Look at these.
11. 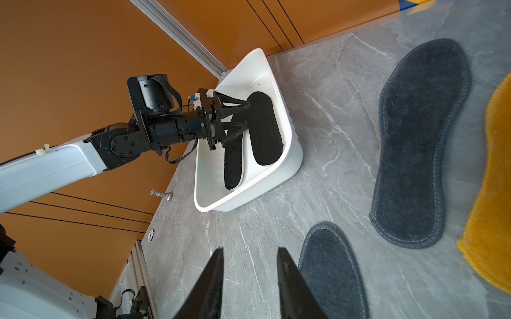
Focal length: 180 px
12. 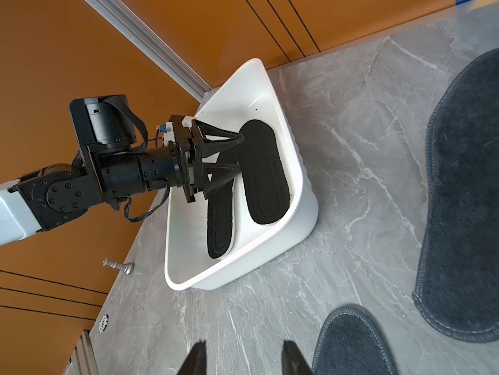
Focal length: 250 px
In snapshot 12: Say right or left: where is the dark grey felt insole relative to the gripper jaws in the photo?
Right

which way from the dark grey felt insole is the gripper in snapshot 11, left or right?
Left

